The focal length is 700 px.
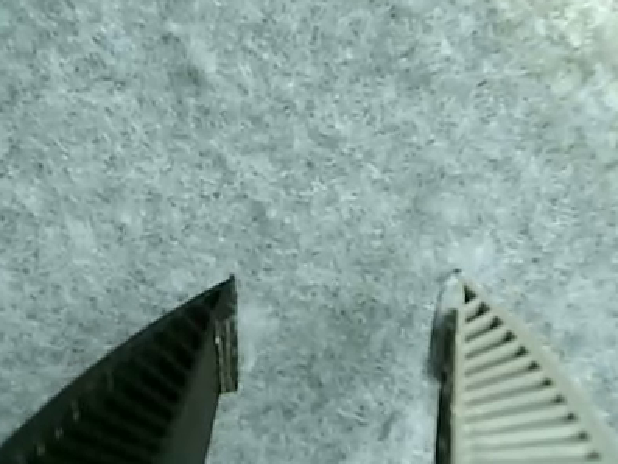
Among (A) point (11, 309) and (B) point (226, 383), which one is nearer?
(B) point (226, 383)

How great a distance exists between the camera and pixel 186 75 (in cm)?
13.0

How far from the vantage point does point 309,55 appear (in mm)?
130

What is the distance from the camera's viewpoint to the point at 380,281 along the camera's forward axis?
15.0 cm

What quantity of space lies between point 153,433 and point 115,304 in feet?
0.194

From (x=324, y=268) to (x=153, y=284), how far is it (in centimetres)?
3.6

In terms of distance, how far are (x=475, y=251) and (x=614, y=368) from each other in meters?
0.045

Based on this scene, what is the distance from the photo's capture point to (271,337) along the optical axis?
0.155 meters

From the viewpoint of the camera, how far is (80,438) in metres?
0.090

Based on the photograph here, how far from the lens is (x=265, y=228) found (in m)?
0.144

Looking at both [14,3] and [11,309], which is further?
[11,309]

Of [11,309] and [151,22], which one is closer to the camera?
[151,22]

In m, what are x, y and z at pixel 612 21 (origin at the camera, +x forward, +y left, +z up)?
(0.132, -0.056, 0.039)

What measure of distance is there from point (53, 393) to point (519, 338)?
103 millimetres

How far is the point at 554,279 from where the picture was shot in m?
0.153

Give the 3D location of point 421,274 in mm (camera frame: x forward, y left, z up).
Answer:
(150, -24, -9)

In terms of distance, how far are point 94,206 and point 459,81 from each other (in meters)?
0.076

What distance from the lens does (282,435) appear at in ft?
0.545

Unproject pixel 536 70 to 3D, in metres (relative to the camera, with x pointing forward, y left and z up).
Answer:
(0.135, -0.043, 0.031)

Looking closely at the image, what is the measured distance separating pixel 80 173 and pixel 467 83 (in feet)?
0.254

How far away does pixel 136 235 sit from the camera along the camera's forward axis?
0.468 ft
